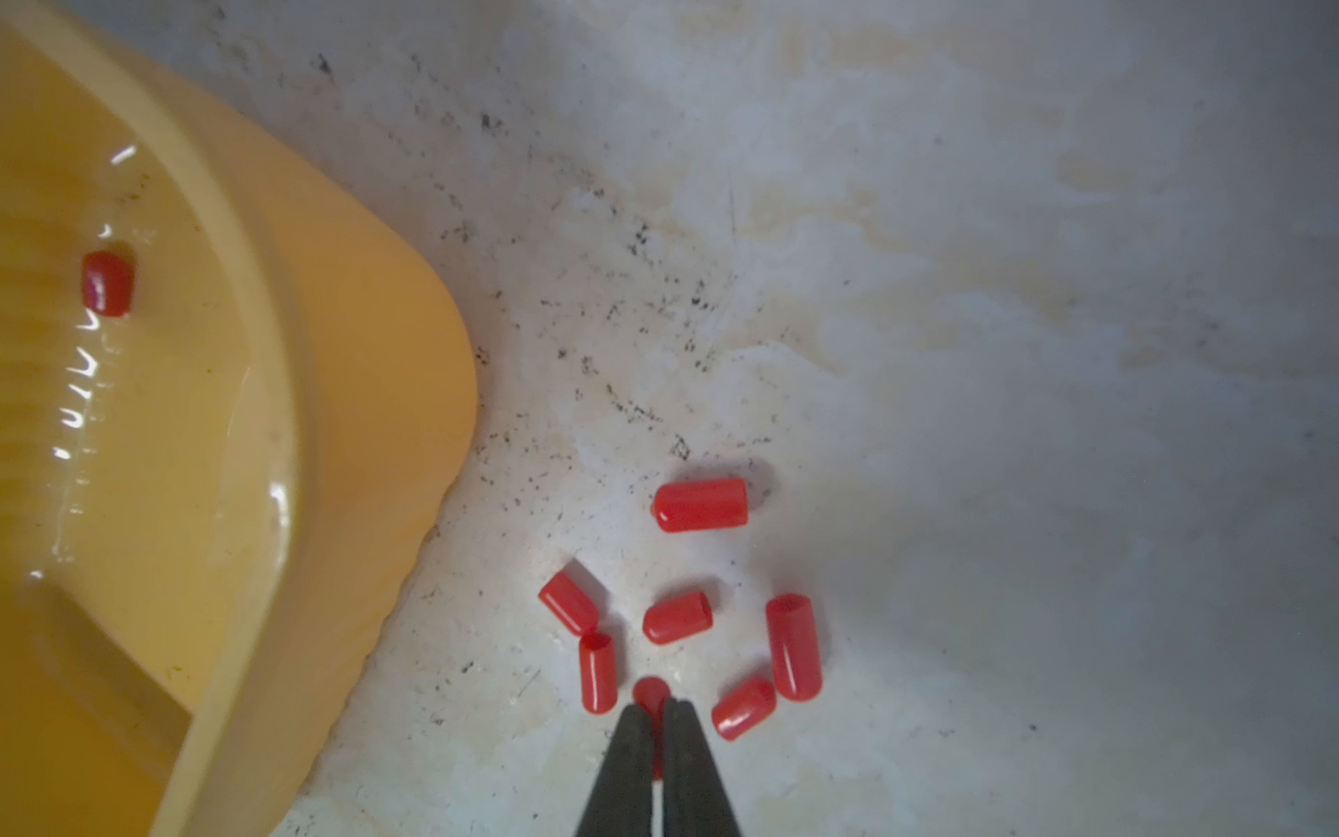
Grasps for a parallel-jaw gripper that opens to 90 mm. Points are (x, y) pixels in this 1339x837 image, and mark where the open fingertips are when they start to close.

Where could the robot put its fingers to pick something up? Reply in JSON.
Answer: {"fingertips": [[729, 644], [863, 638]]}

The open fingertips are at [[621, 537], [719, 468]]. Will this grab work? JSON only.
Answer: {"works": false, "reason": "finger_hits_object"}

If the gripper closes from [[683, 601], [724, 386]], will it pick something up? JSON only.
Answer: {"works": false, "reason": "blocked"}

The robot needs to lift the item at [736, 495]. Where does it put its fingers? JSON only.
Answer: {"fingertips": [[622, 483], [786, 512]]}

